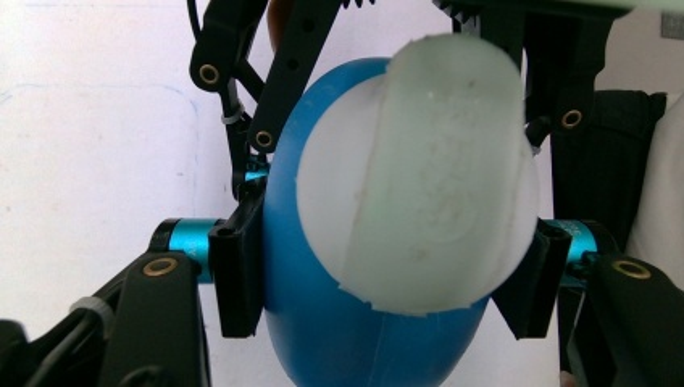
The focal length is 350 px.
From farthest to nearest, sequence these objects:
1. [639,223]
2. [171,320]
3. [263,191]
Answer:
[639,223] > [263,191] > [171,320]

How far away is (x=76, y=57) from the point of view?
0.971 feet

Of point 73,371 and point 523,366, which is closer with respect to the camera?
point 73,371

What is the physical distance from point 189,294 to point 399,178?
0.143 feet

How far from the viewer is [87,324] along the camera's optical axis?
64mm

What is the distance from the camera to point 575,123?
147 mm

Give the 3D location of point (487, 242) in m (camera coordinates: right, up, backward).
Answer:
(0.026, -0.009, -0.063)

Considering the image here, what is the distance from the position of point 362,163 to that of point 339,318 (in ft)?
0.121

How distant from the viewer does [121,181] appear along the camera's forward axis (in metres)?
0.287

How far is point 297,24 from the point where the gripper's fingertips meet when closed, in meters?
0.076

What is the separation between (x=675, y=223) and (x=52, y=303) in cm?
56.4

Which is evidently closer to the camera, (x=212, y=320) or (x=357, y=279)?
(x=357, y=279)

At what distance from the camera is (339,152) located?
0.223 feet

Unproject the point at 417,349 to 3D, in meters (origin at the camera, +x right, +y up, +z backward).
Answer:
(0.017, -0.036, -0.081)

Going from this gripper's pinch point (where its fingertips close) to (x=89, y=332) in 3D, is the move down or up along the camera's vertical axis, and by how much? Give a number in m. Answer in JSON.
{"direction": "down", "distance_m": 0.018}

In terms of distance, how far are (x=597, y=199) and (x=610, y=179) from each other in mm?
24

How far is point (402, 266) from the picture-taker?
65mm

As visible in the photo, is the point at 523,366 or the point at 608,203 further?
the point at 608,203

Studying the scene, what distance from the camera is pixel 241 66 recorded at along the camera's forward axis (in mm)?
154

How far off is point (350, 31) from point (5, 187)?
12.36 inches

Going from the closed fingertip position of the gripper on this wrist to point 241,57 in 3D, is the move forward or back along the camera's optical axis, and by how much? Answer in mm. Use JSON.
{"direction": "forward", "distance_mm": 38}

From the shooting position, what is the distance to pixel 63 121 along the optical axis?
291mm

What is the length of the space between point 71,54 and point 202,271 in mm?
323

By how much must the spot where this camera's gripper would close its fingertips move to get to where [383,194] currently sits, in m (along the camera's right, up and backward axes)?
(-0.002, 0.007, 0.052)

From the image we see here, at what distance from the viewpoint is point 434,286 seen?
6.6 cm

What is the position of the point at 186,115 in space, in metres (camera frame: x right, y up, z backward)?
(-0.131, 0.066, -0.293)

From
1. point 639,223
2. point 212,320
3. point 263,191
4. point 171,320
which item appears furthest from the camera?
point 639,223
